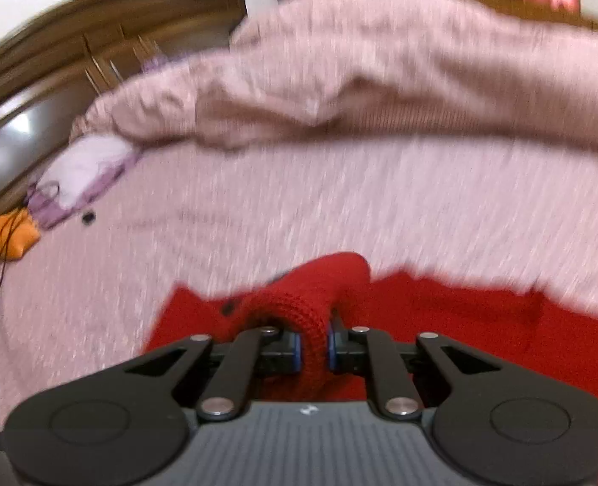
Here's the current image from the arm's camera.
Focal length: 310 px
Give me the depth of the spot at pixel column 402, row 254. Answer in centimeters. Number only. 32.5
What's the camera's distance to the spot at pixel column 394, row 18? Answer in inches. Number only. 30.4
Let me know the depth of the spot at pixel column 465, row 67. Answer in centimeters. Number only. 40.4
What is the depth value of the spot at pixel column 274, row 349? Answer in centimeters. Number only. 9.1
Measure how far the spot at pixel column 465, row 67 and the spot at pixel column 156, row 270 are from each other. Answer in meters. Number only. 0.561
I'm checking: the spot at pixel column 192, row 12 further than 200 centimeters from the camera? no
